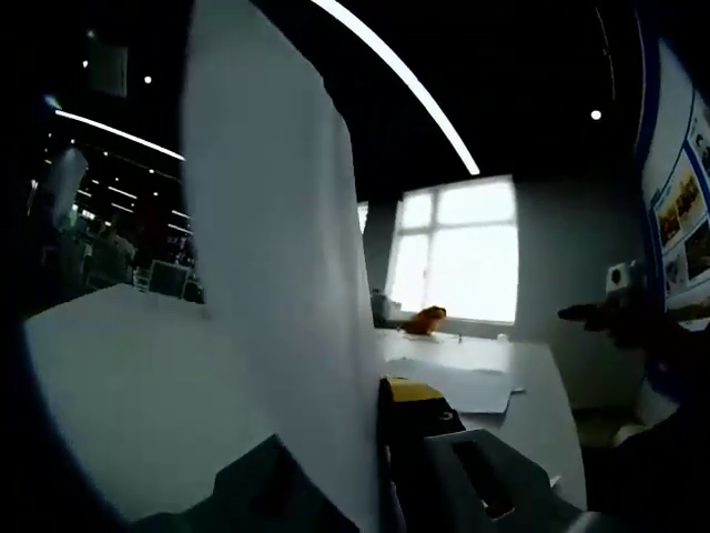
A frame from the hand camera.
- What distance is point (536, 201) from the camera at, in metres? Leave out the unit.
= 2.105
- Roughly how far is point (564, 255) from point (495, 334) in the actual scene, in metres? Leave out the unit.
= 1.098
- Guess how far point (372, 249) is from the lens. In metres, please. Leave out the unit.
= 3.497
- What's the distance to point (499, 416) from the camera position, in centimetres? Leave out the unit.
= 23.9
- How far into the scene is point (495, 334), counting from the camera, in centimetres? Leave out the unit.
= 210.4
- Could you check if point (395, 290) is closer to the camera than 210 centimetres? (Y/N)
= N
